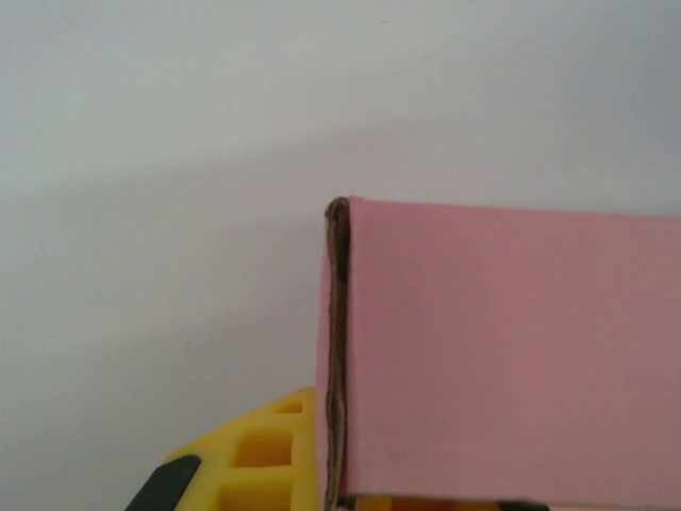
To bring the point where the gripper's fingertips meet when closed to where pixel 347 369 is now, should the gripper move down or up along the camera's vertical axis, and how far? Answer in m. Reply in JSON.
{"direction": "up", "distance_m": 0.020}

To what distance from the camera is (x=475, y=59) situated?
0.240m

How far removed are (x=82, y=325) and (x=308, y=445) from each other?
0.388ft

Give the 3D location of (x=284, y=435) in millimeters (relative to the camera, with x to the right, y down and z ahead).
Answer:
(-9, 31, 71)

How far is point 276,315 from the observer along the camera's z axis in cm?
15.4

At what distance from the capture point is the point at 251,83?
217mm

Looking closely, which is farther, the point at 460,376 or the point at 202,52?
the point at 202,52

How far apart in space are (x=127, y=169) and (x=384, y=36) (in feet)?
0.536

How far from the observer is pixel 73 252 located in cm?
16.2

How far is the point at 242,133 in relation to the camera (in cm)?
19.9

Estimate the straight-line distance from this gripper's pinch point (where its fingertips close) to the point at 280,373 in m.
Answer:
0.056

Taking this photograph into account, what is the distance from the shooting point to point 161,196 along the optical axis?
0.582 ft

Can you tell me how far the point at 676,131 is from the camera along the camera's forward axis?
0.221 m

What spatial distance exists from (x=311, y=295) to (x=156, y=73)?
5.87 inches

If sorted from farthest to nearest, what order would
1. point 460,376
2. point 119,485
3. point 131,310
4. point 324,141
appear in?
point 324,141 → point 131,310 → point 119,485 → point 460,376

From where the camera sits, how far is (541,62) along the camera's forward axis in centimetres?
24.3

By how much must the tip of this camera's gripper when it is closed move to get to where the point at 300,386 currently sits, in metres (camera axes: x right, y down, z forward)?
(-0.014, 0.010, 0.049)

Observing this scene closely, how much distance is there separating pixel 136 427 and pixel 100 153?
12.2cm

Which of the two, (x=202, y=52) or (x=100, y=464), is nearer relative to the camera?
(x=100, y=464)

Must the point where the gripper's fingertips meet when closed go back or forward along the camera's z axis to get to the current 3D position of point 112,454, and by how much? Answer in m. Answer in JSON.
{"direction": "forward", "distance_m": 0.035}

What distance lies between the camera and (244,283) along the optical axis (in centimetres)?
16.0

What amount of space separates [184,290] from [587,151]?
0.202 m

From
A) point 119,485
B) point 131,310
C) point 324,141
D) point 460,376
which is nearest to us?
point 460,376

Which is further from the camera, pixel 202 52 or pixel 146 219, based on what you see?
pixel 202 52

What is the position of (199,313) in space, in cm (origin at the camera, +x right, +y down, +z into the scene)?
(-5.0, 2.1, 15.3)

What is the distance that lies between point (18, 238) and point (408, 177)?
0.537 ft

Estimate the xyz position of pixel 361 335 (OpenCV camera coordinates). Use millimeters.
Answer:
(3, 10, 53)
